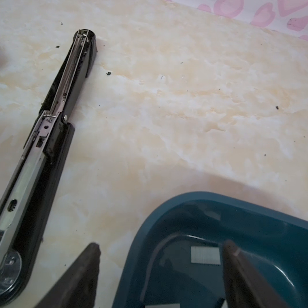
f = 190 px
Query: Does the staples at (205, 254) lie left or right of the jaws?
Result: right
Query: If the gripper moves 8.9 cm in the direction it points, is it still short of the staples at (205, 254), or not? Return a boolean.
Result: false
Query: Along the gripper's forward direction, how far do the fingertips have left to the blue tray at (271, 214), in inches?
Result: approximately 1.4 in
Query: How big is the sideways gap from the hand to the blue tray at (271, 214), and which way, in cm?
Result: 7.8 cm right
